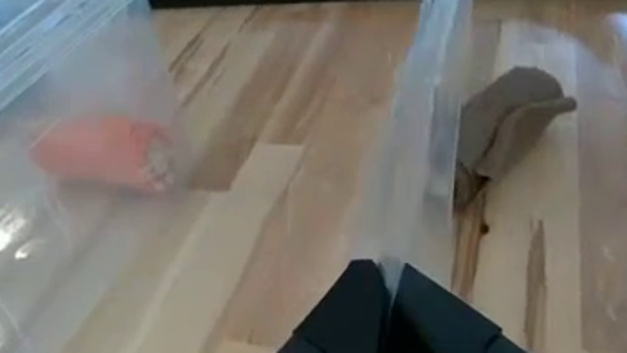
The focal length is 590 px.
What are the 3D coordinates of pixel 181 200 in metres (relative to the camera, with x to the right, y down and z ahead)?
(-0.091, 0.017, 0.398)

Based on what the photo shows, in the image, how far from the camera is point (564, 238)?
31.6 cm

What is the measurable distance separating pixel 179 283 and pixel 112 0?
0.528ft

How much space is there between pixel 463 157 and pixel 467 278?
6.8 centimetres

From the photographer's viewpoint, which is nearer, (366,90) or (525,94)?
(525,94)

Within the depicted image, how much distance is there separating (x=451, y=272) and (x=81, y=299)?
0.708 feet

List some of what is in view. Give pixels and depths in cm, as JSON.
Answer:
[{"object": "brown bandage", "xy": [505, 121], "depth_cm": 34.7}]

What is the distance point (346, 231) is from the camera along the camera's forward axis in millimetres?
350

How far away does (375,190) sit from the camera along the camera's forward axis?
0.374m

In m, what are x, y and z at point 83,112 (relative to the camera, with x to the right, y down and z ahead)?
(-0.136, -0.038, 0.345)

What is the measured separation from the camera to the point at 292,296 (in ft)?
1.049

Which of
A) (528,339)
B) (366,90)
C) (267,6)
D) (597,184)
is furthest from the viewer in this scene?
(267,6)

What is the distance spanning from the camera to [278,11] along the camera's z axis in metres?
0.599

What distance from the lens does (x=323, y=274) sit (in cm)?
32.7

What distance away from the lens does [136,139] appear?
383 millimetres

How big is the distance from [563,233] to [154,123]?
0.863ft

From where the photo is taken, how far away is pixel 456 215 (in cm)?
34.3

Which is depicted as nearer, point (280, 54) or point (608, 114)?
point (608, 114)
